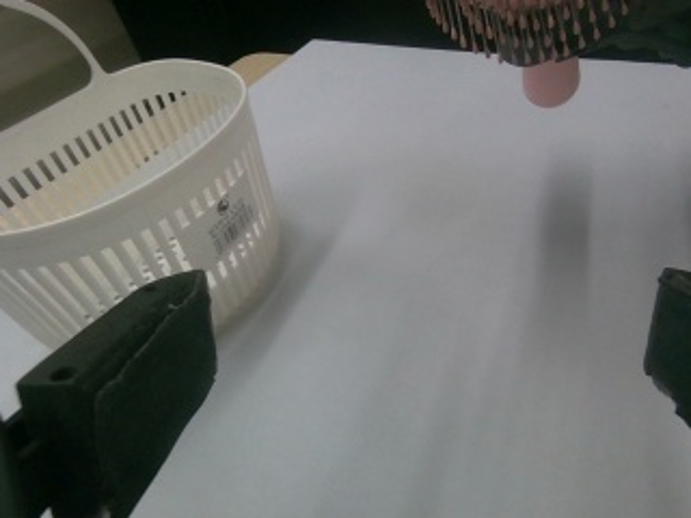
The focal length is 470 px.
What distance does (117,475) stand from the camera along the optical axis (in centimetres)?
6.4

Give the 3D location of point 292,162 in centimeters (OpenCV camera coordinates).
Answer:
(-4.1, -7.6, 37.8)

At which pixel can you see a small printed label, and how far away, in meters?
[232, 219], 0.236 meters

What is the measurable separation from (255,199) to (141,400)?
0.193 m

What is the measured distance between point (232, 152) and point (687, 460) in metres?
0.239

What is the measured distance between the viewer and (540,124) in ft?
1.225

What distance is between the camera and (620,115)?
0.369 m

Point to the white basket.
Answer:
[85, 203]

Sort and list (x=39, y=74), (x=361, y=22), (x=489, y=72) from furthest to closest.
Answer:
(x=39, y=74)
(x=361, y=22)
(x=489, y=72)

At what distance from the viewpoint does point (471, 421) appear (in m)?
0.205

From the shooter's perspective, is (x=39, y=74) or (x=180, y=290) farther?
(x=39, y=74)

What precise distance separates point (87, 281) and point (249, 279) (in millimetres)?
84

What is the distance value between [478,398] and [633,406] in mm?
68

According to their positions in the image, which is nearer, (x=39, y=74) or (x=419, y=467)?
(x=419, y=467)

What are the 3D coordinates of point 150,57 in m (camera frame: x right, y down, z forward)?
(-0.514, -0.535, 1.278)

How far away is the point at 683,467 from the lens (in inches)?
7.02

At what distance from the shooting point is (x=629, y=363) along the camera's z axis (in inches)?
8.41

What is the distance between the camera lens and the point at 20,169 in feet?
0.813

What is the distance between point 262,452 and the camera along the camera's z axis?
0.210 metres
